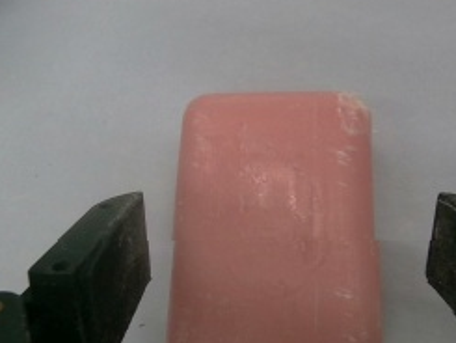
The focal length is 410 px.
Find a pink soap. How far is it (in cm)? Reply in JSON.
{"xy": [274, 304], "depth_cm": 9.4}
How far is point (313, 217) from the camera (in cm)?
9.8
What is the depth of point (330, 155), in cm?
10.1
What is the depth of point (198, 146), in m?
0.105
